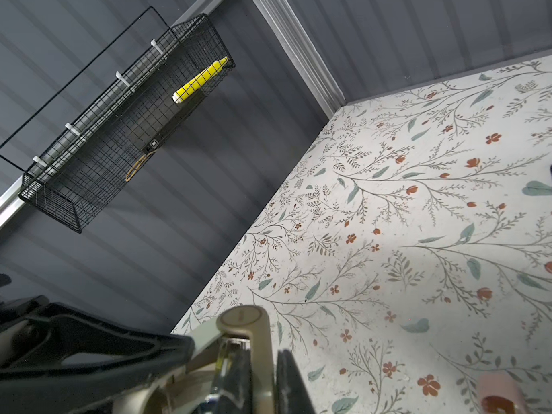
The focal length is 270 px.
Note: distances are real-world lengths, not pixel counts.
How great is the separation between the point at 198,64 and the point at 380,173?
42.5 centimetres

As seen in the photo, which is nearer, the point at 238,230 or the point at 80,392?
the point at 80,392

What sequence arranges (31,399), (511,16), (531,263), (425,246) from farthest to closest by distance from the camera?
1. (511,16)
2. (425,246)
3. (531,263)
4. (31,399)

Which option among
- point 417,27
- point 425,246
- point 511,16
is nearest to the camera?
point 425,246

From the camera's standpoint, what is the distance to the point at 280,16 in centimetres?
65.3

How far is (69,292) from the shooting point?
1.709 ft

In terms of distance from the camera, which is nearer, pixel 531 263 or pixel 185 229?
pixel 531 263

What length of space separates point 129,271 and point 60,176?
0.22 metres

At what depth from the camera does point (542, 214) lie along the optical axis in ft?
0.88

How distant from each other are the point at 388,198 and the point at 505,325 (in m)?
0.21

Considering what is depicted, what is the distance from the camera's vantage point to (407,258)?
12.95 inches

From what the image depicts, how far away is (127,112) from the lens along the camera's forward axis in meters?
0.52

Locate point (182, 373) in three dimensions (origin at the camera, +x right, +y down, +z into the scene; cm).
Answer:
(-3.7, 6.2, 10.5)

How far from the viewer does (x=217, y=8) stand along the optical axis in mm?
599

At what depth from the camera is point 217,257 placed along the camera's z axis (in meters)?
0.67

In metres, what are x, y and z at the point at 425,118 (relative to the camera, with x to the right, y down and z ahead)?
(0.251, -0.139, 0.468)

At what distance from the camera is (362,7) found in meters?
0.54

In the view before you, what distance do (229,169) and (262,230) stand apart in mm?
169

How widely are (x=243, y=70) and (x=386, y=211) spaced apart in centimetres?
46.3

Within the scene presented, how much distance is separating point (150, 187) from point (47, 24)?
31.1cm

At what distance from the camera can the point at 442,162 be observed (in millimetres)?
386

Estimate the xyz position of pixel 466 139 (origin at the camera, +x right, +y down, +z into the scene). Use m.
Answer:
(0.262, -0.087, 0.385)

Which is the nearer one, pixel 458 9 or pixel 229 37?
pixel 458 9
